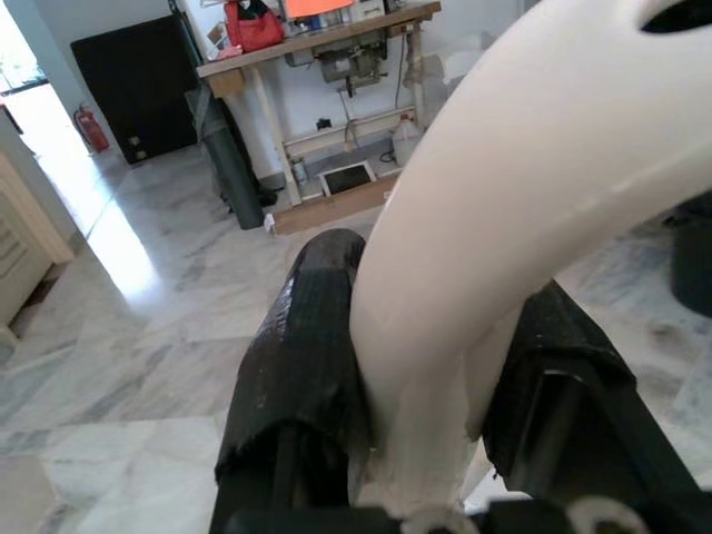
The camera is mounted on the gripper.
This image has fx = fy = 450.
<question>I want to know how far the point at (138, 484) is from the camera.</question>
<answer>Roughly 1.011 m</answer>
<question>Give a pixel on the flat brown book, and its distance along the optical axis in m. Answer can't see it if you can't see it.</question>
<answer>can't see it</answer>
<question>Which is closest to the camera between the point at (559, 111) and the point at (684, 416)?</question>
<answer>The point at (559, 111)</answer>
